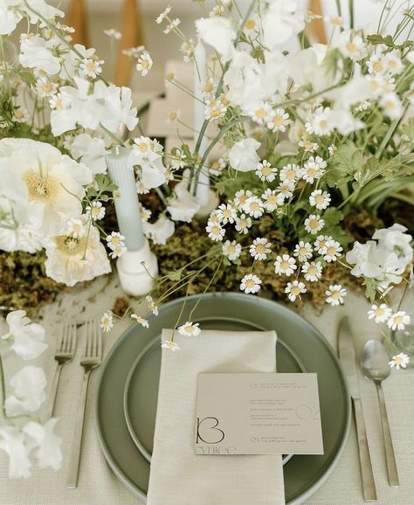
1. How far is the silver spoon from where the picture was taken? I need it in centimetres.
89.3 centimeters.
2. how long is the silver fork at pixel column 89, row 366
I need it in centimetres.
It's 19.3 centimeters long.
